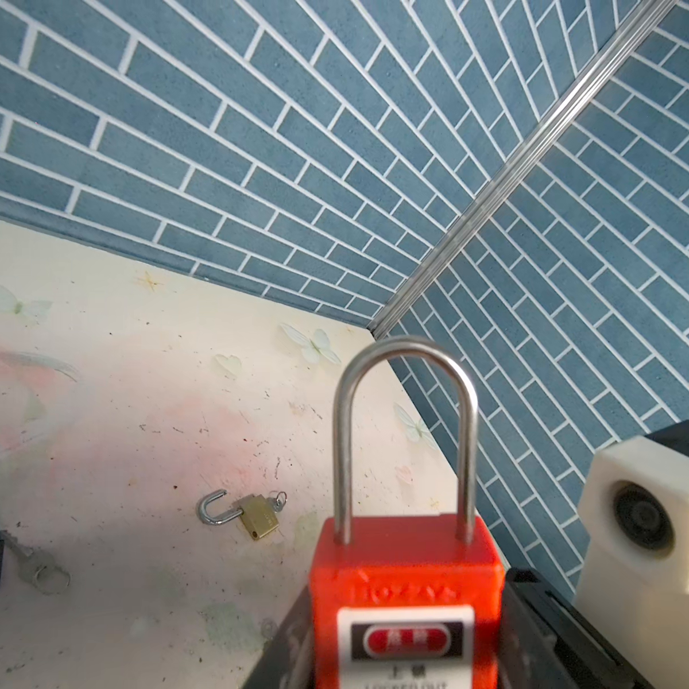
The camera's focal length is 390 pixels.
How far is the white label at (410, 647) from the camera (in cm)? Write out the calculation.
True size ≈ 2.7 cm
Edge pixels: (338, 647), (472, 647)
Apparent size = 472 − 338 = 134 px
Depth = focal length × true size ÷ apparent size = 390 × 2.7 ÷ 134 = 7.9 cm
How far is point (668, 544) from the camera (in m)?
0.108
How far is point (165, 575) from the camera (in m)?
0.296
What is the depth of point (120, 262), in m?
0.469
